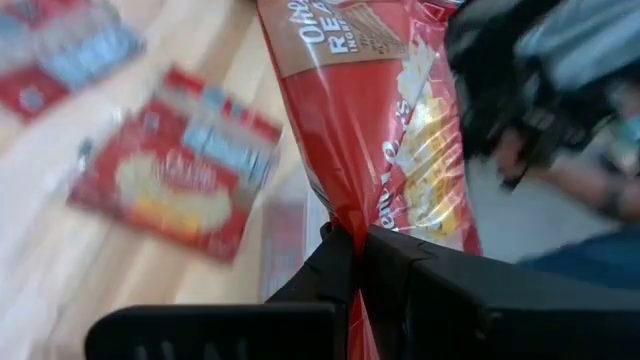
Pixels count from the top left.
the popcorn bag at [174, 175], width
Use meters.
Just about 0.167 meters.
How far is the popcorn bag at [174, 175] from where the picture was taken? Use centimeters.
Its depth is about 35.3 centimeters.
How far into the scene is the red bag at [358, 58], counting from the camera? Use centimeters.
I'd say 11.4 centimeters.
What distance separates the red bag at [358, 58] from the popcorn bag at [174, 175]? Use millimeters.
I get 298 millimeters.
